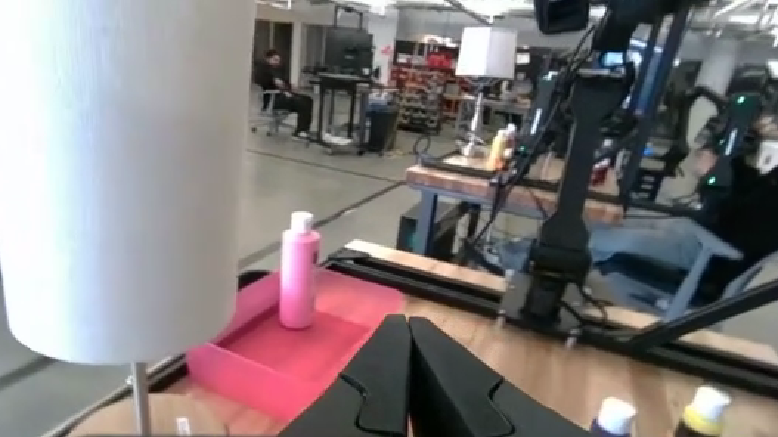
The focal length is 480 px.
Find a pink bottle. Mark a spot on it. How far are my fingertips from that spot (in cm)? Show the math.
Where the fingertips would meet: pixel (407, 347), depth ≈ 11.0 cm
Pink bottle: pixel (298, 238), depth ≈ 64.1 cm
Ahead = object depth - fingertip depth = 64.1 - 11.0 = 53.1 cm
Right of the fingertips ≈ -9.6 cm
Down from the fingertips ≈ -5.3 cm
Distance = √(ahead² + right² + down²) = √(53.1² + (-9.6)² + (-5.3)²) = 54.2 cm
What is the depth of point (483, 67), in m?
2.301
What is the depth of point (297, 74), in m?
5.380
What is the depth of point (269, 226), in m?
3.507
